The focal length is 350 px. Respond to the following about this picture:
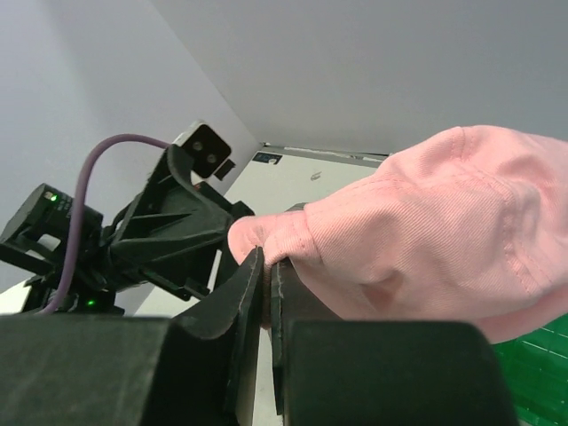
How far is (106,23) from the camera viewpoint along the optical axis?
73.9cm

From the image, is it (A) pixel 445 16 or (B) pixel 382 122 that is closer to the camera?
(A) pixel 445 16

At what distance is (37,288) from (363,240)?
1.154ft

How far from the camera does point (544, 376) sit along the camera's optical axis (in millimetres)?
416

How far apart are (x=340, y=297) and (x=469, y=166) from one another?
0.07 m

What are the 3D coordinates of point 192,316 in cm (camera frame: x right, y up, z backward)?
(-2.1, -2.2, -7.8)

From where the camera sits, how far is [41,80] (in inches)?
27.00

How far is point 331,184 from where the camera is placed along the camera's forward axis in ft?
2.66

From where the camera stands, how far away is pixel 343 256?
0.13 metres

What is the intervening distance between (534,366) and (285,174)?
65.3 cm

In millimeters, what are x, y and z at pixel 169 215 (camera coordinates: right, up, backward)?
(-76, 2, -228)

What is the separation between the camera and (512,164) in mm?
130

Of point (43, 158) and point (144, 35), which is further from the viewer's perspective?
point (144, 35)

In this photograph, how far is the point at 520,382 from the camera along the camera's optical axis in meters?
0.42

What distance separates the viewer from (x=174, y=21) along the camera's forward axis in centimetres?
80.7

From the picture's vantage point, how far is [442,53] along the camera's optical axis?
20.35 inches

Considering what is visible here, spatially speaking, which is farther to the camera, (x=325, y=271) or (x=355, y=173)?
(x=355, y=173)

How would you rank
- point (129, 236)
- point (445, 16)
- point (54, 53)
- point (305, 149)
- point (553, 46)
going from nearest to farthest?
point (129, 236) < point (553, 46) < point (445, 16) < point (54, 53) < point (305, 149)

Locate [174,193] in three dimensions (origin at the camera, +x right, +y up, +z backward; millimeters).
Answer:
(-80, 18, -253)

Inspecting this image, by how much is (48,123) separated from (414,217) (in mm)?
819

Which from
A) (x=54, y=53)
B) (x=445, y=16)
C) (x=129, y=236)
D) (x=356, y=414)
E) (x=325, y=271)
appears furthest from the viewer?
(x=54, y=53)

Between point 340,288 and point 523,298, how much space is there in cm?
6.7

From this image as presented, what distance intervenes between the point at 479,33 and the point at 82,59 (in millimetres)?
741
